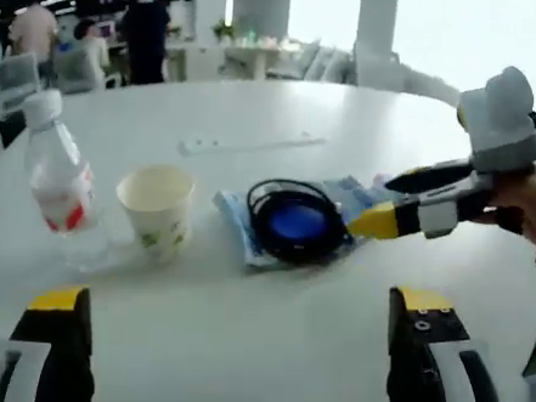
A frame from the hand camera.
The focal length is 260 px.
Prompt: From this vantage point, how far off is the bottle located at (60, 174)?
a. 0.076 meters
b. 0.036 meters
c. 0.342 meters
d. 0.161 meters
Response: d

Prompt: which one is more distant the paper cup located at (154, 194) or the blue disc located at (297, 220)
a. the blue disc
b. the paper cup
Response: a

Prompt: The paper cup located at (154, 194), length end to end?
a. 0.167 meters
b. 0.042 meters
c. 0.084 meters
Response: c

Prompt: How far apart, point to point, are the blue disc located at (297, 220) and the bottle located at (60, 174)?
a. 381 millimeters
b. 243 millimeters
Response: b

